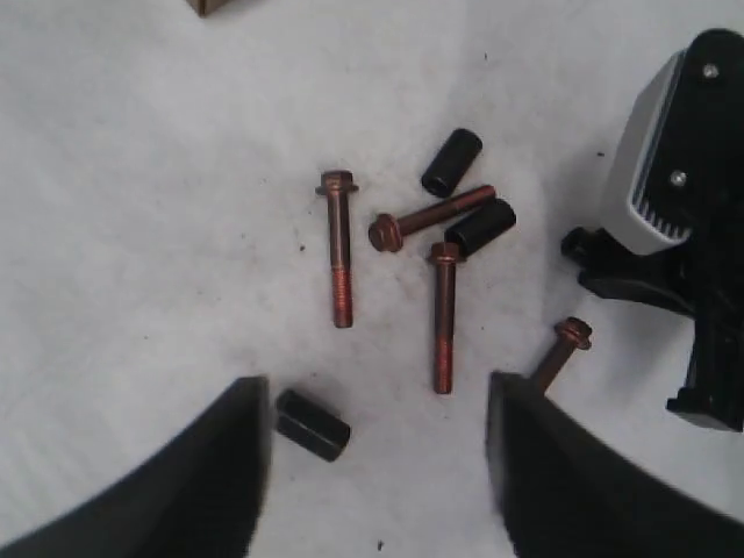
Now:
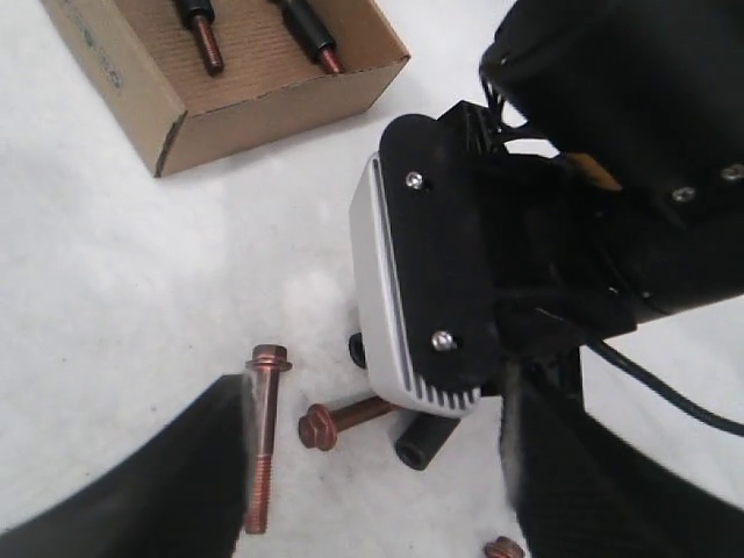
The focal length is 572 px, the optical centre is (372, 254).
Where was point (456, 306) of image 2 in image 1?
moved
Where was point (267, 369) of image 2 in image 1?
[336, 193]
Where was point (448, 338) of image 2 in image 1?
moved
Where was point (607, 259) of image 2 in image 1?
moved
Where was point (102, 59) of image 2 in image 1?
out of view
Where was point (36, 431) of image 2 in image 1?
[152, 262]
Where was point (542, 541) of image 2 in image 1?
on the gripper
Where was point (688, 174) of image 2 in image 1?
moved
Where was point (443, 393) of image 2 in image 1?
moved
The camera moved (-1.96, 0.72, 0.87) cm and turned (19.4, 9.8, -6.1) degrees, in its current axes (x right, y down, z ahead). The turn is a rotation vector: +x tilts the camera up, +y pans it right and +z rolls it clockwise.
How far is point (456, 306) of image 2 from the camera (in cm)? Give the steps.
Match in image 1: it moved, so can't triangulate
Depth ~ 14.5 cm
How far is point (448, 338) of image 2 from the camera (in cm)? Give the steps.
Match in image 1: it moved, so can't triangulate
Depth ~ 14.1 cm
